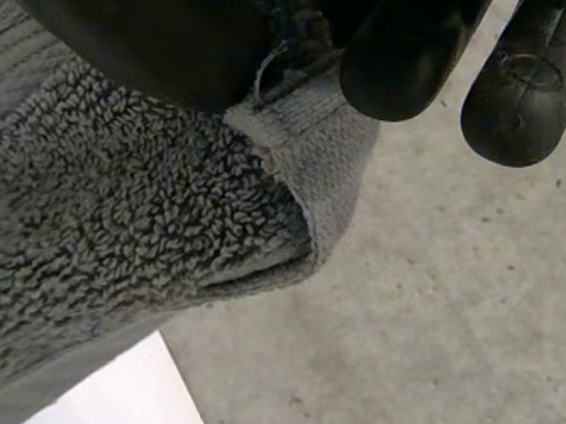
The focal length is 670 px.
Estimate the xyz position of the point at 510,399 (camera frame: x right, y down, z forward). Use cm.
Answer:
(21.8, 17.8, 64.2)

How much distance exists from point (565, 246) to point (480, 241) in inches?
3.04

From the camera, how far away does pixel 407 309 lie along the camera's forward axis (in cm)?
67.0

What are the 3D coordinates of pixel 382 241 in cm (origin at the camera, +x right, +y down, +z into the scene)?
(10.0, 2.9, 67.5)

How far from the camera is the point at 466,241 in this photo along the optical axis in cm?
64.9

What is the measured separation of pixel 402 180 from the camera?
0.67 m

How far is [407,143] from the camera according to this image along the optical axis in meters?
0.66

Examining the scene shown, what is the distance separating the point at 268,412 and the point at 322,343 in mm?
98

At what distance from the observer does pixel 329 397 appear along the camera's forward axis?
0.70m

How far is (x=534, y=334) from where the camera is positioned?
0.63 meters

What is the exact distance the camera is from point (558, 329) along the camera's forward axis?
2.052ft

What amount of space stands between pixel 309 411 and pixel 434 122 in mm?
323

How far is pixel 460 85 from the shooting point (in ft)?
2.11

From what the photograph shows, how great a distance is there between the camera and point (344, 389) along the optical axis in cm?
69.3

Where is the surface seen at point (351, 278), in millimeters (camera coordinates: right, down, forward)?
(70, 68, 687)
